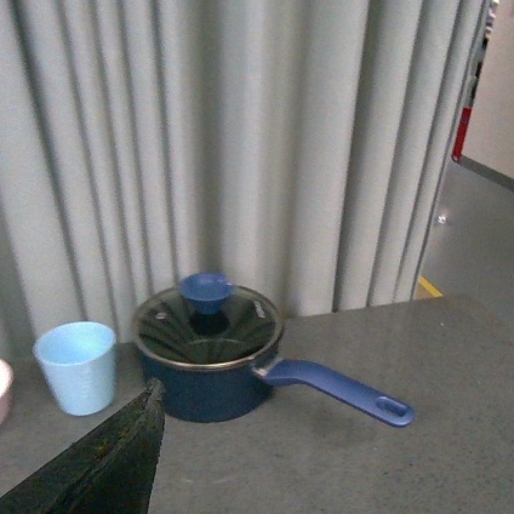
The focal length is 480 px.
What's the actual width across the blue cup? 73 mm
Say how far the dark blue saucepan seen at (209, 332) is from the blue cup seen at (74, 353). 154 mm
